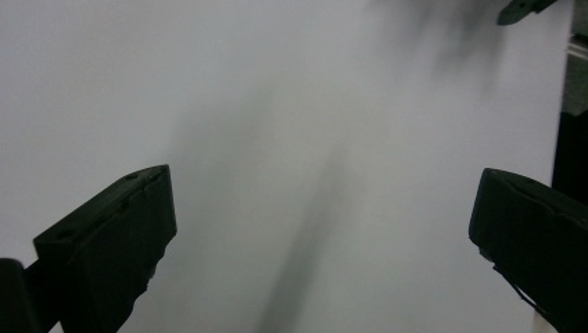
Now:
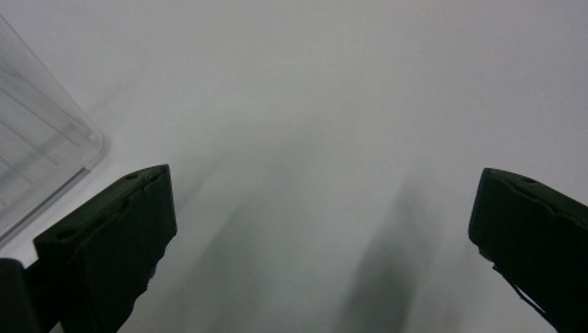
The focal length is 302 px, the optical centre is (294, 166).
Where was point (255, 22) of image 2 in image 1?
[240, 231]
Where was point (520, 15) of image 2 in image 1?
[462, 146]
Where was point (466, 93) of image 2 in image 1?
[423, 259]
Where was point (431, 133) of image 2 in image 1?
[400, 312]
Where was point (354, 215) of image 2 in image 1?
out of view
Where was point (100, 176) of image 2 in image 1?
out of view
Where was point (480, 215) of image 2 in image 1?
on the gripper
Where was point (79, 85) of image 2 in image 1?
out of view
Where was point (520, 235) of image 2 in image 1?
on the gripper
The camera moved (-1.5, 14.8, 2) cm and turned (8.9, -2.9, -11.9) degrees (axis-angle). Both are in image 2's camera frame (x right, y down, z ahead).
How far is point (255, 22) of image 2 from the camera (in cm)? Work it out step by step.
Same point in image 1: (240, 231)
Lens distortion: small
With the camera's turn undone = (240, 231) rotated by (-8.9, 2.9, 11.9) degrees = (236, 269)
Parallax in y = 269 - 22 = 247 px
Pixels from centre = 269 - 166 = 103 px
Depth = (focal length * move down - pixels from centre * move ahead) / parallax = (302 * 14.8 - 103 * 2) / 247 = (4469.6 - 206) / 247 = 4263.6 / 247 = 17.3 cm
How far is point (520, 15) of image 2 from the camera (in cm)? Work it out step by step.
Same point in image 1: (462, 146)
Lens distortion: small
With the camera's turn undone = (462, 146) rotated by (-8.9, 2.9, 11.9) degrees = (480, 231)
Parallax in y = 231 - 15 = 216 px
Pixels from centre = 231 - 166 = 65 px
Depth = (focal length * move down - pixels from centre * move ahead) / parallax = (302 * 14.8 - 65 * 2) / 216 = (4469.6 - 130) / 216 = 4339.6 / 216 = 20.1 cm
